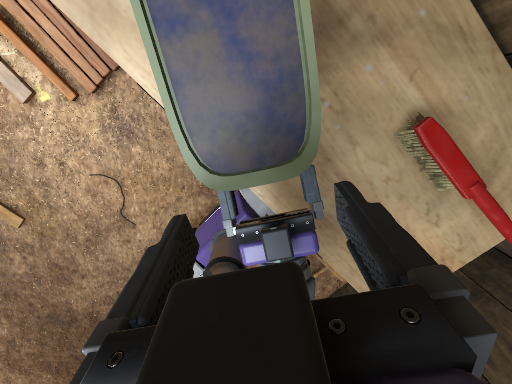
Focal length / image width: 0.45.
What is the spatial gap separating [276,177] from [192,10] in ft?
0.381

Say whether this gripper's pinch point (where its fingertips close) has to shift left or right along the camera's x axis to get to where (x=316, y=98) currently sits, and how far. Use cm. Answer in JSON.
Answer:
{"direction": "right", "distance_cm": 3.5}

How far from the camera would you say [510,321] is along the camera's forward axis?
2.904 feet

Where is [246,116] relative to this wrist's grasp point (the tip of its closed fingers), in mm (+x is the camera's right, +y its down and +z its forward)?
(-11, -68, 6)

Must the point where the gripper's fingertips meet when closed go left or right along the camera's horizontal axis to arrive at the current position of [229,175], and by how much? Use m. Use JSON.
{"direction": "left", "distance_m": 0.023}

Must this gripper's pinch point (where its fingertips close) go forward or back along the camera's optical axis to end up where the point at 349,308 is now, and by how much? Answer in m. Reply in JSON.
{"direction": "back", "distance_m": 0.094}

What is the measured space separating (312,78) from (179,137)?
0.097 m

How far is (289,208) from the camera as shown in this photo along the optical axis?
1.556 ft

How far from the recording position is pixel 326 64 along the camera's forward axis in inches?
15.35

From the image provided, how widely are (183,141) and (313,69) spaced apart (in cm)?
9.8

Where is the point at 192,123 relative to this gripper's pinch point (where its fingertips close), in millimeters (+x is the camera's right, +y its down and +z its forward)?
(-48, -63, 8)

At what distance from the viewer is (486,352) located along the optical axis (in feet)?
0.209

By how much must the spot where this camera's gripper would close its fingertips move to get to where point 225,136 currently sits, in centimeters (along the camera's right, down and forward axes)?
(-2.5, -5.5, 1.0)

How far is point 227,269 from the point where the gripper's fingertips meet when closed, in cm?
73.6

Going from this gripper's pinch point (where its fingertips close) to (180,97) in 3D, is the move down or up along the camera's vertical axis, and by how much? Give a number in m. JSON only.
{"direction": "up", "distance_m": 0.079}

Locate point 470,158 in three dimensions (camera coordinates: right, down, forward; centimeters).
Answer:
(39.0, -6.1, 43.4)

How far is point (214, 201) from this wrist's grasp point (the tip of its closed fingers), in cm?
129.2

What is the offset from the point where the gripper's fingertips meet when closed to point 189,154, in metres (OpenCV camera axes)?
(-0.051, -0.043, 0.013)

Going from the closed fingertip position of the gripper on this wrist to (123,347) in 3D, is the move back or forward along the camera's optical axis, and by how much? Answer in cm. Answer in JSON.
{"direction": "back", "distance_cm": 8.8}

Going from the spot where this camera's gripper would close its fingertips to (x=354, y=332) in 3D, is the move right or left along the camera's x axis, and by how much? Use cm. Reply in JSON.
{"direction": "right", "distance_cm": 2.0}
